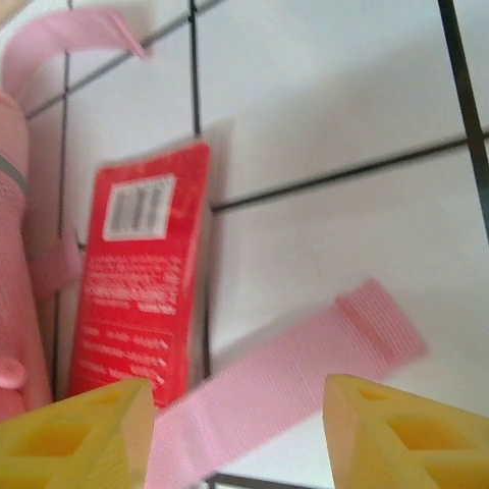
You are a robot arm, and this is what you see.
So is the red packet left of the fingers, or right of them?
left
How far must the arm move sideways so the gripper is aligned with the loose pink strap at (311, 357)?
0.025 m to the right
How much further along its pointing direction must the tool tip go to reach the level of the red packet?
about 0.076 m
